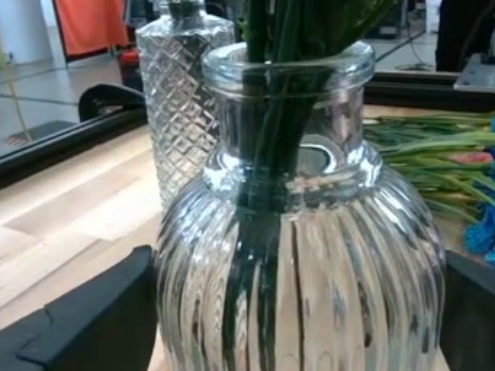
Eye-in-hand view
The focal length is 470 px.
How far do you have to raise or lower the gripper, in its own frame, to point straight at the diamond-cut vase at pixel (x=176, y=81)? Give it in inches.
Answer: up: 0.9
From where this photo was taken, how far away is the diamond-cut vase at pixel (x=176, y=81)? Give it in inches. Just the number.
Answer: 9.5
So is the diamond-cut vase at pixel (x=176, y=81) left of the fingers, or right of them?
Answer: left
What's the z-distance of the ribbed vase at pixel (x=301, y=283) from the camera? Give it in inches. Just the number.
Answer: 3.2
